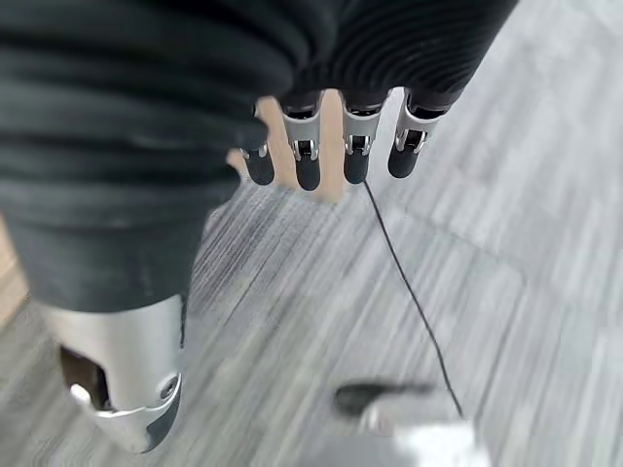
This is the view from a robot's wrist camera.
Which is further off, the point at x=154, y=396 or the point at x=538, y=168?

point at x=538, y=168

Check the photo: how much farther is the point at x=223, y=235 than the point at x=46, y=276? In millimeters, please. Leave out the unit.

579

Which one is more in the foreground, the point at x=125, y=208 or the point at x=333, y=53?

point at x=125, y=208

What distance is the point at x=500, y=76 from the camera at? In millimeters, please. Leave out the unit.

744

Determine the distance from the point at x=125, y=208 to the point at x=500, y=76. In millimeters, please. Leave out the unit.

962

